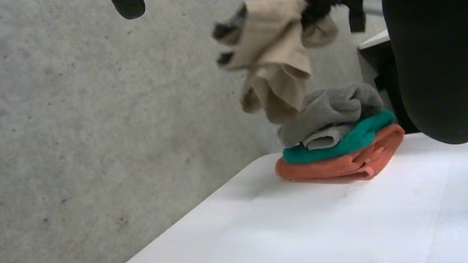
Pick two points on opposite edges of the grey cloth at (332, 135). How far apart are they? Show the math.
Real size ~ 9.6 cm
Edge pixels: (304, 146), (352, 128)
Size in the image = sqrt((352 - 304)**2 + (146 - 128)**2) = 51 px
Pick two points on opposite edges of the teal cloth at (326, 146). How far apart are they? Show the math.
Real size ~ 23.5 cm
Edge pixels: (288, 162), (394, 120)
Size in the image = sqrt((394 - 288)**2 + (162 - 120)**2) = 114 px
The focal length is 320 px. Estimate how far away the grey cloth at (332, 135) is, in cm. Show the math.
Depth = focal length * real size / size in the image = 320 * 9.6 / 51 = 60.2 cm
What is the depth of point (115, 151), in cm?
67.0
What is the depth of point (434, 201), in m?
0.441
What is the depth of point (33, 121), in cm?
57.4
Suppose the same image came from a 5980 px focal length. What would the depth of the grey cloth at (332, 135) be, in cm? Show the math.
Depth = focal length * real size / size in the image = 5980 * 9.6 / 51 = 1125.6 cm
